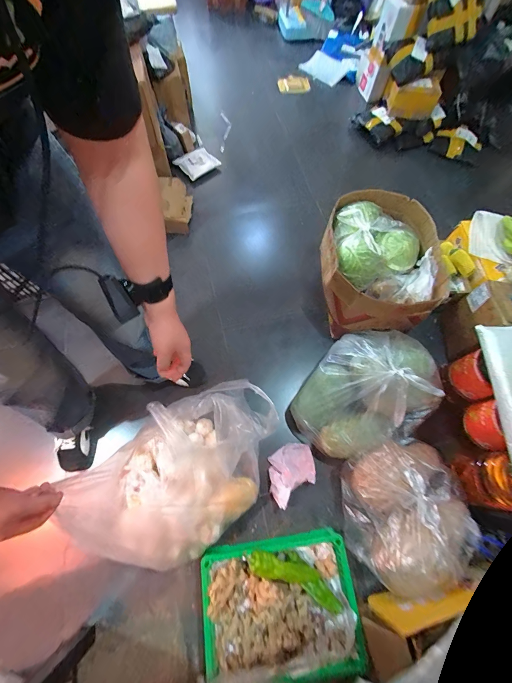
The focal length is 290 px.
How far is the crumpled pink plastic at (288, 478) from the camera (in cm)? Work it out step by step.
Edge pixels: (285, 445), (285, 510)
True span: about 21.2 cm
Span in pixels = 510 - 445 = 65 px
Depth = focal length * true span / span in pixels = 290 * 21.2 / 65 = 94.6 cm
